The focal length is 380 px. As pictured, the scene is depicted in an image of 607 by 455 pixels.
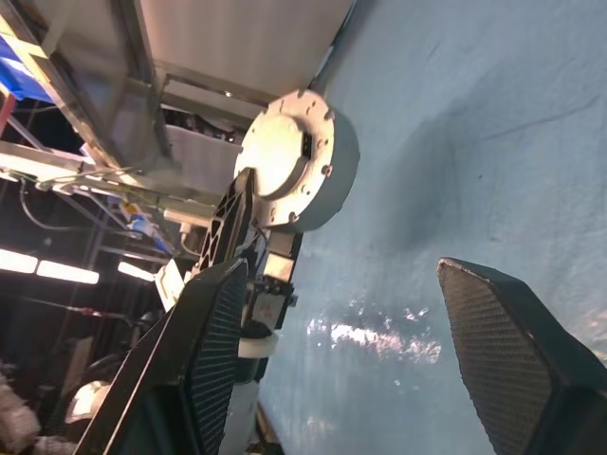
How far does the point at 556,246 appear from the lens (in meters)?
0.156

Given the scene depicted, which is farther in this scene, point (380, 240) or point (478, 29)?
point (380, 240)

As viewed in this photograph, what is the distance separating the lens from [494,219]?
0.194 m

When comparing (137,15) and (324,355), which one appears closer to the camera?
(324,355)

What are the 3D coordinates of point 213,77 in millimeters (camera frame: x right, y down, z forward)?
(-189, -337, 834)

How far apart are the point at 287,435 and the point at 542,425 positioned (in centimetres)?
44.3

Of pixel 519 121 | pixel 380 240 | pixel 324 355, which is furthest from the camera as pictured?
pixel 324 355

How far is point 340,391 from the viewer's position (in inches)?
13.05

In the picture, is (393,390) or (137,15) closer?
(393,390)

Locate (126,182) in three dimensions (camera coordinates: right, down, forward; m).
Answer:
(-0.349, -0.092, 0.757)

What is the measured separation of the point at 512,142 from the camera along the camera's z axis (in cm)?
19.3

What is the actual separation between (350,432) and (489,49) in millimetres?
292

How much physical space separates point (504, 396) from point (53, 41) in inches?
18.09

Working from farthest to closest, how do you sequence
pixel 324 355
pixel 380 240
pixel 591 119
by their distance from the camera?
pixel 324 355
pixel 380 240
pixel 591 119

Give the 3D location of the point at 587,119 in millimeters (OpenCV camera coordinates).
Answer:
(122, -45, 155)

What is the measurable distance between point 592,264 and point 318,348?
30.4 cm

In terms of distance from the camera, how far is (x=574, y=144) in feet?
0.520

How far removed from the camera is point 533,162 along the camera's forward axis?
178 mm

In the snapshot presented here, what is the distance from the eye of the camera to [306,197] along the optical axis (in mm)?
182

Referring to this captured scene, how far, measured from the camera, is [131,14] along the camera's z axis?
1.945 feet

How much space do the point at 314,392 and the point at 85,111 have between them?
463 millimetres

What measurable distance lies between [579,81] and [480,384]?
0.154m

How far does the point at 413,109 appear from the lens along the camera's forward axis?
31.2 centimetres
